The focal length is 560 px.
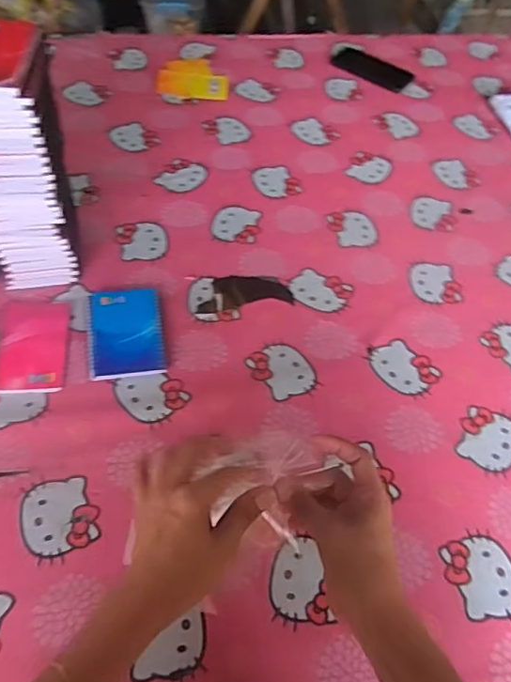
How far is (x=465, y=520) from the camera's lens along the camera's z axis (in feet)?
2.00

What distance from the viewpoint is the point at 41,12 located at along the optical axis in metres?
2.12

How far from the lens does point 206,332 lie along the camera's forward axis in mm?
725

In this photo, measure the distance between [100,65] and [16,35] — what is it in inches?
22.59

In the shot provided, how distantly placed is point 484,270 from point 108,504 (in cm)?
62.7

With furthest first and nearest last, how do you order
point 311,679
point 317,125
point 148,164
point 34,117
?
1. point 317,125
2. point 148,164
3. point 34,117
4. point 311,679

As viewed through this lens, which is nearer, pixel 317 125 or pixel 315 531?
pixel 315 531

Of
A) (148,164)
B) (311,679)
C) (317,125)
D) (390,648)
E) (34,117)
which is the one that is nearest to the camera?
(390,648)

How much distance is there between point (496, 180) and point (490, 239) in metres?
0.17

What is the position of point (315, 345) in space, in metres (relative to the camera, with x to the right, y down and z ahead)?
(0.078, 0.006, 0.731)

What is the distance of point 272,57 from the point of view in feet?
3.89

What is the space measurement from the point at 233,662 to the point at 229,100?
94.5cm

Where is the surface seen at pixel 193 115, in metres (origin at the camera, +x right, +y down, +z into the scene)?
(-0.114, -0.418, 1.037)

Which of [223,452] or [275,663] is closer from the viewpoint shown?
[275,663]

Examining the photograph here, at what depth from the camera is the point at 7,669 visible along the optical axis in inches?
19.29

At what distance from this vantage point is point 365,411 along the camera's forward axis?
2.221 feet

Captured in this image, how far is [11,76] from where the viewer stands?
53.8 centimetres

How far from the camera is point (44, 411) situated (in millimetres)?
638

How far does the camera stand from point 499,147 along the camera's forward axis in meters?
1.05

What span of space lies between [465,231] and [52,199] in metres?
0.62

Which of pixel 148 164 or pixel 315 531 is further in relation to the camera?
pixel 148 164

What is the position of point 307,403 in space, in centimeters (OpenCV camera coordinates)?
(6.3, 7.5, 67.8)

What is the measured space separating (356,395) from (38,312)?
41.6cm
